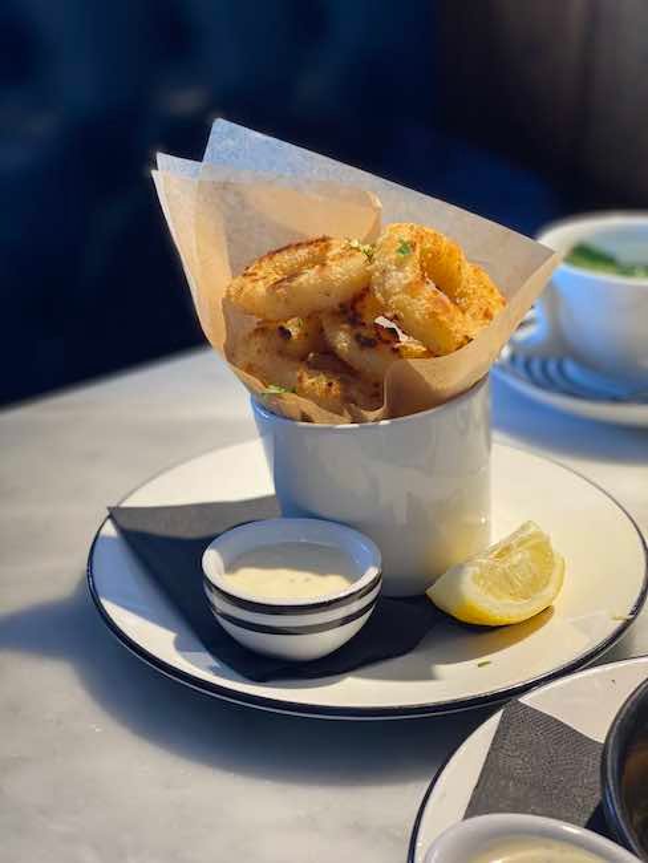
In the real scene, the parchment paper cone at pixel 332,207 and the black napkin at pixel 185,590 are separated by 169 mm, point to point.
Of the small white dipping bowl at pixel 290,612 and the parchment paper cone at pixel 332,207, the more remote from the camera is the parchment paper cone.
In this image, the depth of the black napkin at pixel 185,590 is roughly 729 mm.
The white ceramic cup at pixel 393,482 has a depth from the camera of 721 mm.
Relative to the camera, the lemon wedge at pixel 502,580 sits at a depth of 709 mm.
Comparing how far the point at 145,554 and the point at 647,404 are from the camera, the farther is the point at 647,404.
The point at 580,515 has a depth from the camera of 775 mm.
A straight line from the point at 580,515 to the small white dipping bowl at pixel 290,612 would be 158 mm long.
